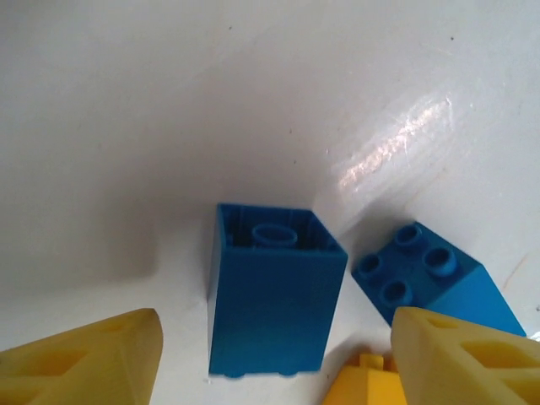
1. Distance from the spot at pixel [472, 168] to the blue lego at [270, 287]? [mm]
Somewhere around 87 mm.
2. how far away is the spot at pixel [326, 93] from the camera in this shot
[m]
That's 0.099 m.
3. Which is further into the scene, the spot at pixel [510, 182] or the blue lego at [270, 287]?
Farther: the spot at pixel [510, 182]
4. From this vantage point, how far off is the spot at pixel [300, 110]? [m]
The depth is 0.099 m.
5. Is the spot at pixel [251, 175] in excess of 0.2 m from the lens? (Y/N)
N
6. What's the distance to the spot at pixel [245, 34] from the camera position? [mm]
It's about 89 mm away.
